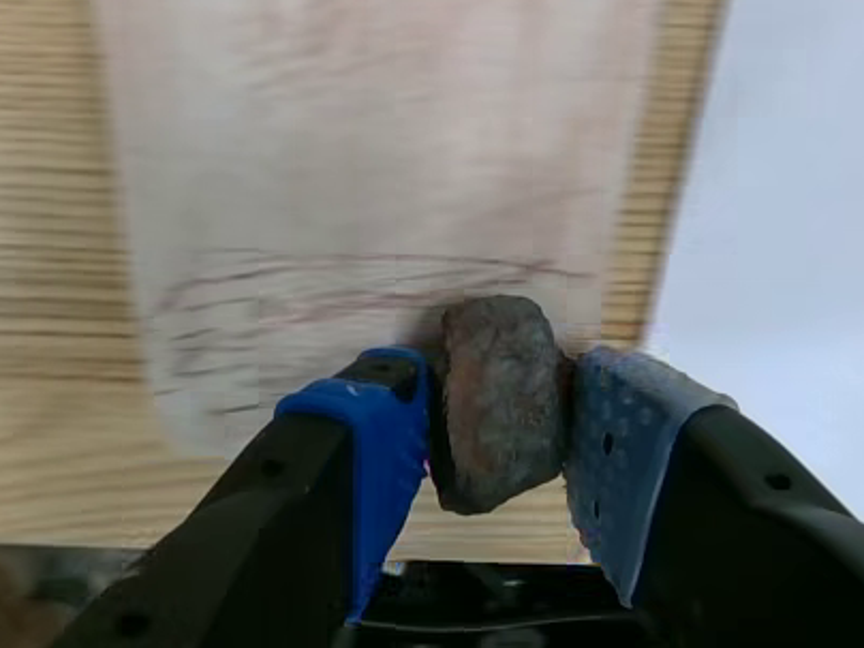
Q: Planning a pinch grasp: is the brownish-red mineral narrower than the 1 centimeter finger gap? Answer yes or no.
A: no
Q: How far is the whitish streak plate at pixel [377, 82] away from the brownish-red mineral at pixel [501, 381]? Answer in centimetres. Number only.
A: 5.3
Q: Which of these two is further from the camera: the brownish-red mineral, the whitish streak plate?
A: brownish-red mineral
